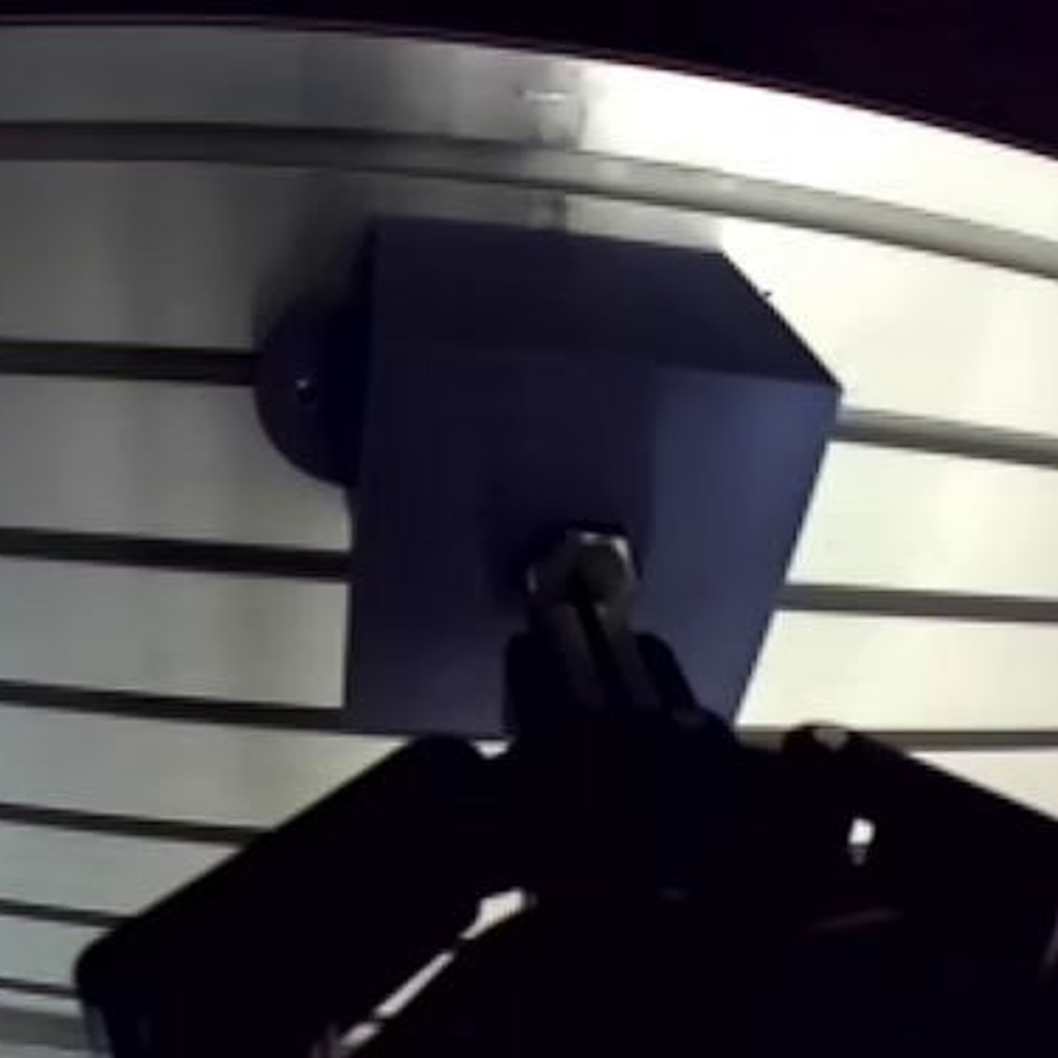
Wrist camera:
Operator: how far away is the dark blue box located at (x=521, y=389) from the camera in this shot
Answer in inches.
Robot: approximately 6.3 inches
